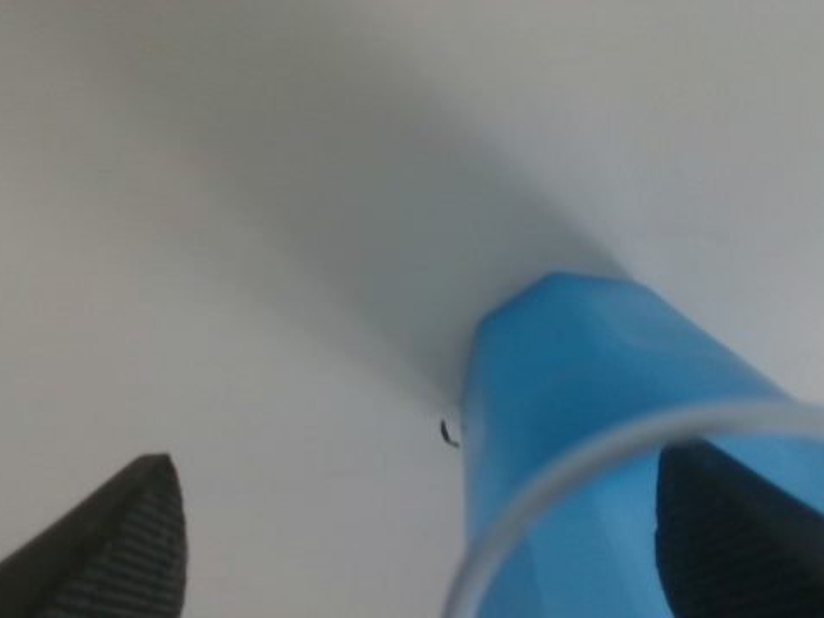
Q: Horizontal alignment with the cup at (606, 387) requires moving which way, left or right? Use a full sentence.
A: Relative to my fingers, the cup at (606, 387) is on my right.
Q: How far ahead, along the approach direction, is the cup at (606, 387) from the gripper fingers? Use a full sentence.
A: The along-axis distance from the fingertips to the cup at (606, 387) works out to 4.4 centimeters.
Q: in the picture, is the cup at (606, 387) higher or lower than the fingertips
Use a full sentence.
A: The cup at (606, 387) is higher in the picture.
